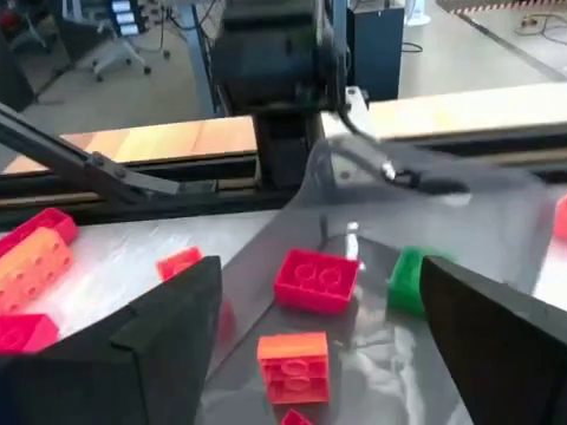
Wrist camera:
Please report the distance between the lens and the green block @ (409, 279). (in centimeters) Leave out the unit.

23.8

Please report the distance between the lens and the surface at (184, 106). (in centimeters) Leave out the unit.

236.1

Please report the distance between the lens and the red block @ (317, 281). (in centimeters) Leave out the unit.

23.8

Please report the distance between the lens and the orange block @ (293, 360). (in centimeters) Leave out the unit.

17.6

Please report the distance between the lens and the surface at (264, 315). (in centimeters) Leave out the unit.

25.2

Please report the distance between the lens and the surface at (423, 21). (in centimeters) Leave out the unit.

321.6

